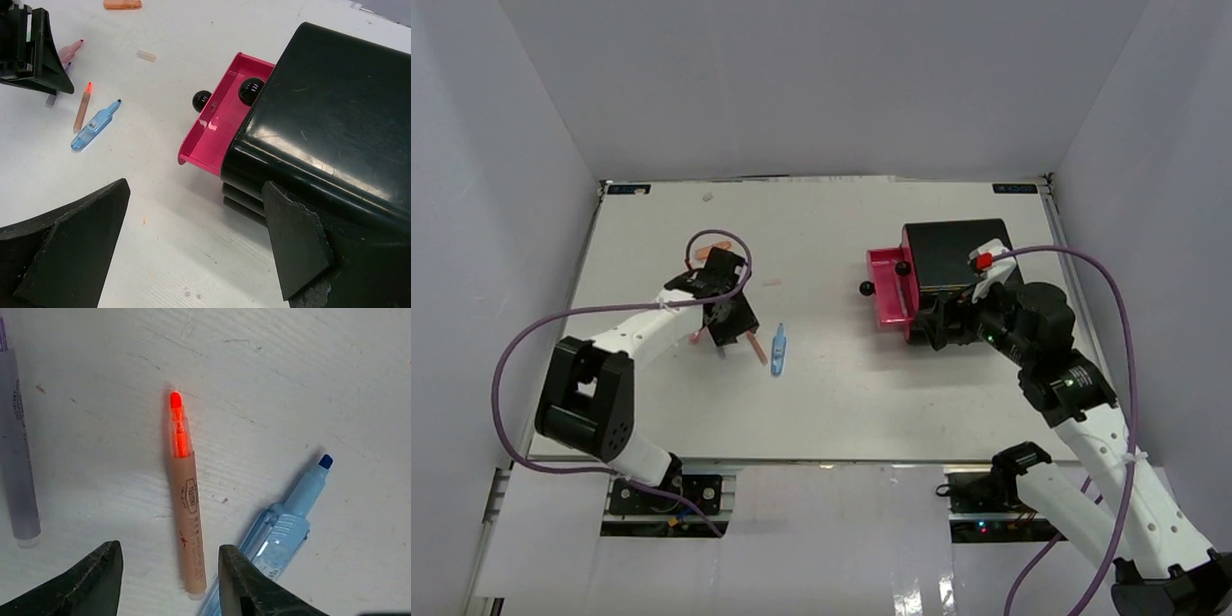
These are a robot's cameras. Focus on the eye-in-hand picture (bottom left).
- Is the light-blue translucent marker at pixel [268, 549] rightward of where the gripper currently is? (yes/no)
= Yes.
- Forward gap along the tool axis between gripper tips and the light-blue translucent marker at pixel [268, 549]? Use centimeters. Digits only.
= 2.7
